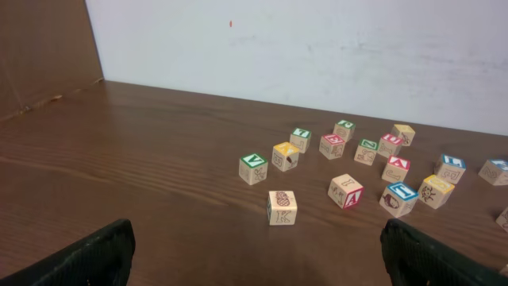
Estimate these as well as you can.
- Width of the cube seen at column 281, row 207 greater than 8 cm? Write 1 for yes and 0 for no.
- 0
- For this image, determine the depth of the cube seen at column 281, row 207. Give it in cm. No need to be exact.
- 29 cm
